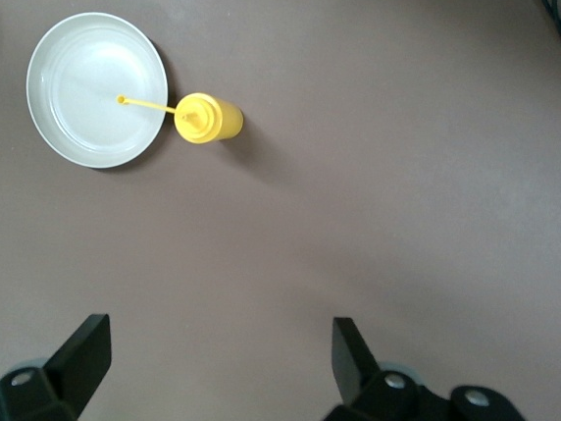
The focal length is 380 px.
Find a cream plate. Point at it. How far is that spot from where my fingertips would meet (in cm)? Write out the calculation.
Where the fingertips would meet: at (224, 325), depth: about 16.4 cm
Cream plate: at (93, 58), depth: about 50.7 cm
Ahead = object depth - fingertip depth = 50.7 - 16.4 = 34.3 cm
Right of the fingertips: about -19.9 cm
Down from the fingertips: about -23.2 cm
Straight-line distance = sqrt(ahead^2 + right^2 + down^2) = sqrt(34.3^2 + (-19.9)^2 + (-23.2)^2) = 45.9 cm
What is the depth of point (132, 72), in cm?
50.1
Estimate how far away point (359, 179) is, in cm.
48.6
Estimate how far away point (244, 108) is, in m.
0.495
